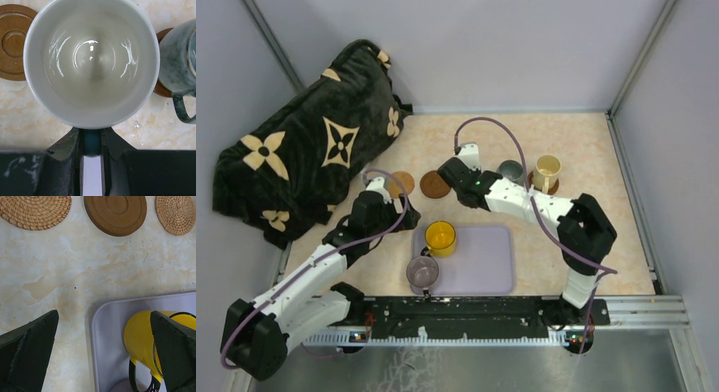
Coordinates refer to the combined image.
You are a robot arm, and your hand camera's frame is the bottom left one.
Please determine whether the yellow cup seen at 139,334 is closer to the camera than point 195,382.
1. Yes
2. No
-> 2
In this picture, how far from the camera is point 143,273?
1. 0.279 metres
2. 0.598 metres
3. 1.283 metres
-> 1
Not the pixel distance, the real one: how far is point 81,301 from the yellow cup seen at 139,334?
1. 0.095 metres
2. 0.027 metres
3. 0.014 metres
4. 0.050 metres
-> 1
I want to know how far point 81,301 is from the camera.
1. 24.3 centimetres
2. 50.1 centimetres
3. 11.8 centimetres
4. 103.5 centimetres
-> 1
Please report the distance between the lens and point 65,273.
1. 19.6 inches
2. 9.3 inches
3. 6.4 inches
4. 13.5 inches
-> 2
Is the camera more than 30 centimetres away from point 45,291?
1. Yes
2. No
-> 2
